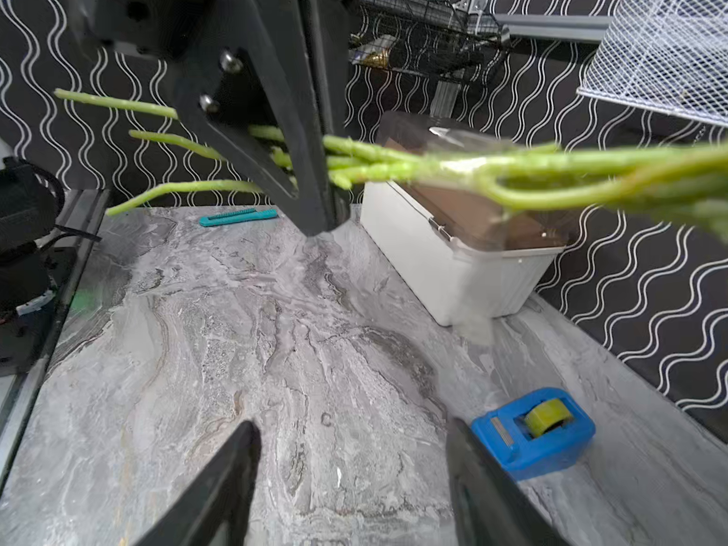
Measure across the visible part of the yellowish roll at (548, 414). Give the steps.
Actual size ≈ 4.1 cm
Edges: (527, 426), (565, 406)
Size in the image = √((565 - 527)² + (426 - 406)²) = 43 px
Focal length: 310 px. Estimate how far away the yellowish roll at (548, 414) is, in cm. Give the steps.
Distance from the camera = focal length · actual size / size in the image = 310 · 4.1 / 43 = 29.6 cm
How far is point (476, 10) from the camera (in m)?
0.68
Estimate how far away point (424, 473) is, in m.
0.29
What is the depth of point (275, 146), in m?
0.14
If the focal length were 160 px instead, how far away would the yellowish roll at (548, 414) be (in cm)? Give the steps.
Distance from the camera = focal length · actual size / size in the image = 160 · 4.1 / 43 = 15.3 cm
